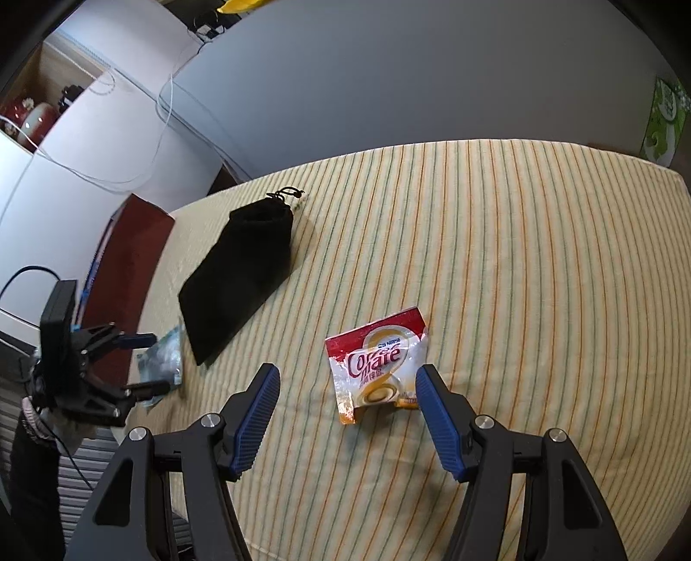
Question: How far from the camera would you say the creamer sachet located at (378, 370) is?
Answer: Maybe 14.2cm.

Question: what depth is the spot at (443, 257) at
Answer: Around 16.1cm.

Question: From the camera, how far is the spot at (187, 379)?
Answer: The camera is 23.4cm from the spot at (187, 379).

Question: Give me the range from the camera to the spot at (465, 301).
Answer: 14.7cm or so.

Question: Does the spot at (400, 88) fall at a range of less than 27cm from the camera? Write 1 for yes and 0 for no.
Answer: 0

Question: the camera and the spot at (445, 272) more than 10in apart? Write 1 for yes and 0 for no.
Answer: 0

